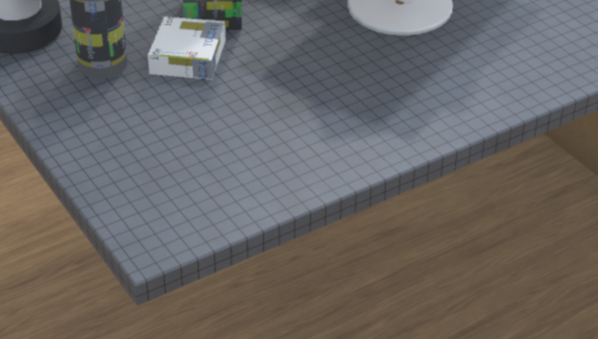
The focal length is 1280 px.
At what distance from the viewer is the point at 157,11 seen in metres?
1.563

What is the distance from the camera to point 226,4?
1507 mm

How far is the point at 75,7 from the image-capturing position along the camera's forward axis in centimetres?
140.0

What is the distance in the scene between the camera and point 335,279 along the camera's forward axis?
7.633 feet

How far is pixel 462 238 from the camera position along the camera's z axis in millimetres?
2414

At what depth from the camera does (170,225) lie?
126.2 cm

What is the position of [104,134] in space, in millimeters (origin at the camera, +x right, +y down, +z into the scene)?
(-210, -37, 1373)

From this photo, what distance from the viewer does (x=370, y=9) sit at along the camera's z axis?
1.552 meters

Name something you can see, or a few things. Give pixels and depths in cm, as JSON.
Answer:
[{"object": "bottle", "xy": [96, 10], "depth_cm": 139.4}, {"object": "box", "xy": [186, 48], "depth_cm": 145.1}]

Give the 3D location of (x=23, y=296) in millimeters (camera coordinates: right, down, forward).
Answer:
(-496, 228, 2289)

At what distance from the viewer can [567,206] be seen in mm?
2485
